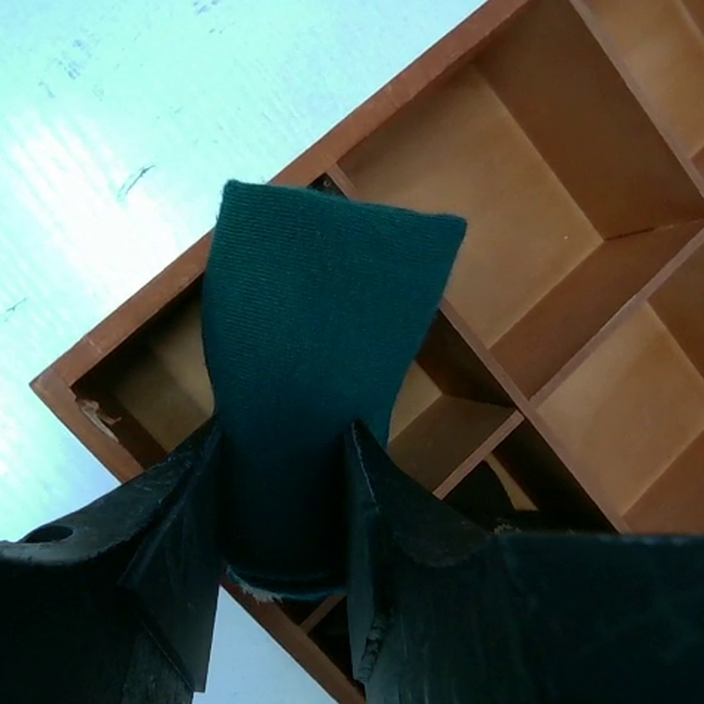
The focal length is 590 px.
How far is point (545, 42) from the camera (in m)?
0.168
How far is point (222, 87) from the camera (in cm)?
18.2
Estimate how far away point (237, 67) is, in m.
0.183
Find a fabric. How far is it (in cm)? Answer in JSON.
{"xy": [322, 290], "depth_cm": 12.3}
